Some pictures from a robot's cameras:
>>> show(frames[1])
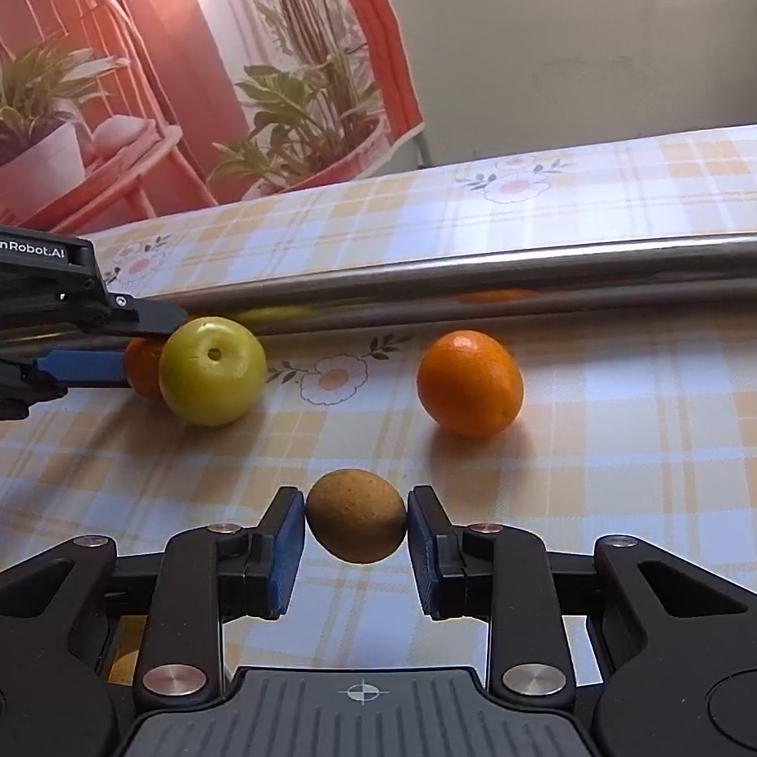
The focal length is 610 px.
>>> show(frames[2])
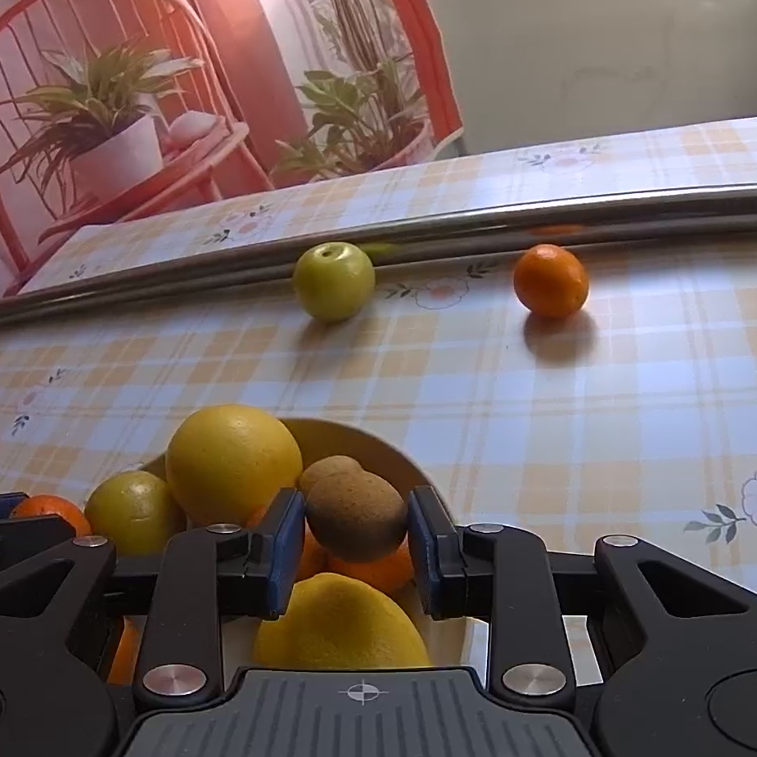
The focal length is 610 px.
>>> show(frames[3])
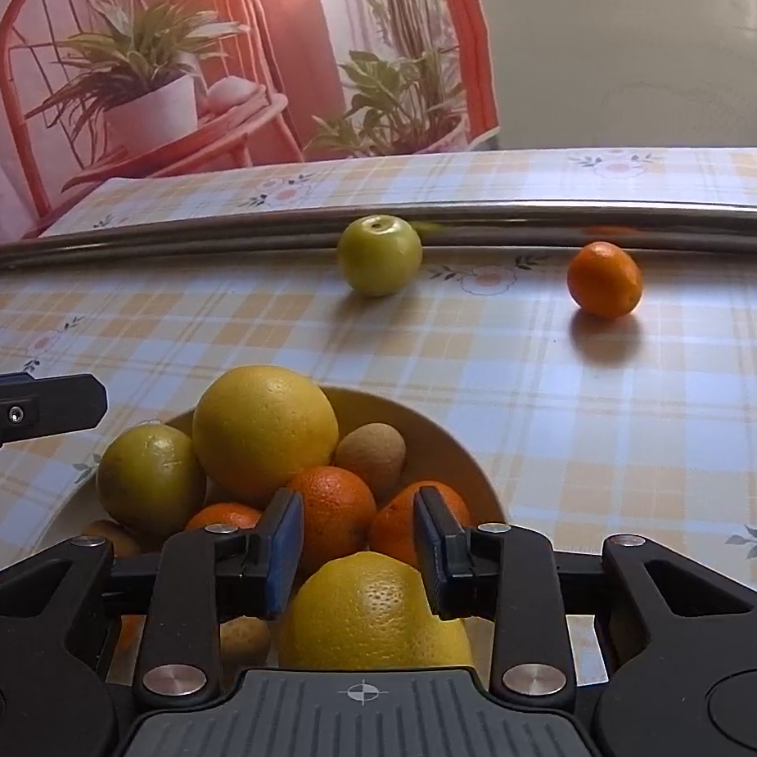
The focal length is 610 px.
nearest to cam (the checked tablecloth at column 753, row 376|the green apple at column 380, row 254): The checked tablecloth.
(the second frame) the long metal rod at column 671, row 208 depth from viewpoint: 11.7 in.
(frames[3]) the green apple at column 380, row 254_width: 1.8 in.
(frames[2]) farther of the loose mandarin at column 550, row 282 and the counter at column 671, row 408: The loose mandarin.
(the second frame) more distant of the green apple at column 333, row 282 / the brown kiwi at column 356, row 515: The green apple.
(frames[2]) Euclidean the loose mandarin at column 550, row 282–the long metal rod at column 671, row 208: 3.6 in.
